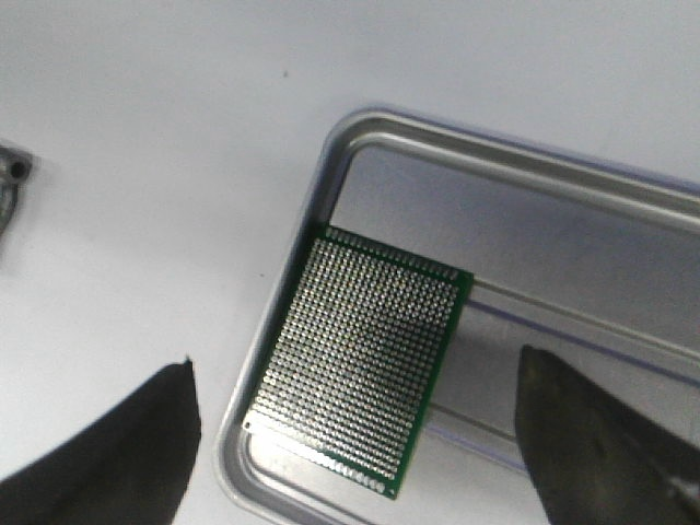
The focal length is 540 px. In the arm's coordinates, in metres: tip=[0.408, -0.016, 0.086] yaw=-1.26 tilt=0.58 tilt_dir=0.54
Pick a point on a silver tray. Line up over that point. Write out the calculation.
Silver tray: pixel (580, 251)
Spot straight below the gripper: (391, 384)
Error right in the image ≈ 0.065 m
Error up in the image ≈ 0.043 m
Image right, in the arm's axes = (cos(yaw), sin(yaw)) = (cos(-1.26), sin(-1.26)) = (0.306, -0.952)
Image up, in the arm's axes = (-sin(yaw), cos(yaw)) = (0.952, 0.306)
Move = error right × image right + error up × image up = 0.065 × (0.306, -0.952) + 0.043 × (0.952, 0.306) = (0.061, -0.049) m
Goal = tip + move = (0.408, -0.016) + (0.061, -0.049) = (0.469, -0.065) m
Length of the move = √(0.061² + (-0.049)²) = 0.078 m
Lined up before the move (within 0.02 m)? 0.078 ≥ 0.02, so no
